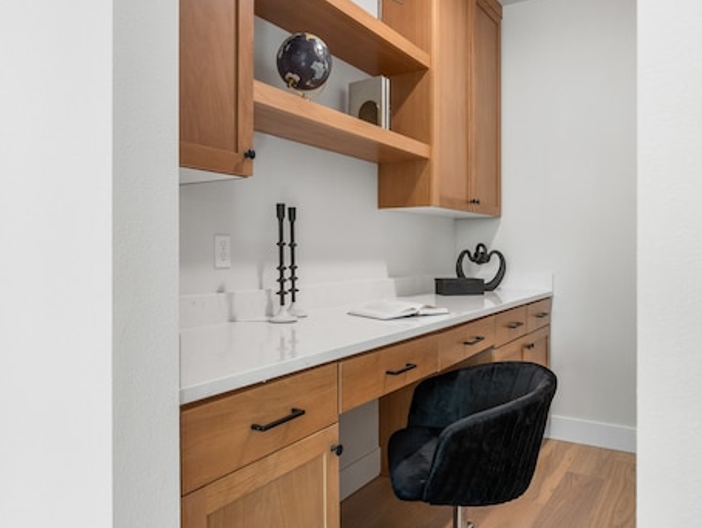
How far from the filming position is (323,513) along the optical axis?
1.21 m

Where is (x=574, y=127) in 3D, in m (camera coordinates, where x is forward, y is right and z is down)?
(2.97, 1.34, -0.82)

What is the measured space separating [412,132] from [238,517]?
1913mm

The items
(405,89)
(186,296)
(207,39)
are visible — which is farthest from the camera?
(405,89)

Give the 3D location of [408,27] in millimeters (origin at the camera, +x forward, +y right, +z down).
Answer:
(2495, 290, -1168)

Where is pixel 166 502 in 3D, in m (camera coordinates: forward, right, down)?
(0.86, -0.30, 0.39)

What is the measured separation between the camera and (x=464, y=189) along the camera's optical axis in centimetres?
273

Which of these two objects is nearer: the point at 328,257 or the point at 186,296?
the point at 186,296

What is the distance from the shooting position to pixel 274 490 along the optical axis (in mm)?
1083

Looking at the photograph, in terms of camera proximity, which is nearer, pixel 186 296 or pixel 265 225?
pixel 186 296

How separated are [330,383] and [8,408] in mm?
639

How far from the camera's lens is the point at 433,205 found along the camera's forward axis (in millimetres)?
2442

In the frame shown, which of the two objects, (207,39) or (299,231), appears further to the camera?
(299,231)

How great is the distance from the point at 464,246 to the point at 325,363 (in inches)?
91.1

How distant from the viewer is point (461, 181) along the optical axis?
2.69 metres

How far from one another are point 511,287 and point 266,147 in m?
1.93

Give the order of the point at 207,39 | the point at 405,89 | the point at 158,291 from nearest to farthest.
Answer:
the point at 158,291 → the point at 207,39 → the point at 405,89

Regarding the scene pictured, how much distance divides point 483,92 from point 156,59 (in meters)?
2.46

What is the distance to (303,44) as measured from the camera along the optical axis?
1736mm

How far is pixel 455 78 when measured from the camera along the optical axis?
2.62 m

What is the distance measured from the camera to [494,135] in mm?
3104

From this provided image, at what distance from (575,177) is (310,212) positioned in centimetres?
176

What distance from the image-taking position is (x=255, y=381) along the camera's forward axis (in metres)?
1.02
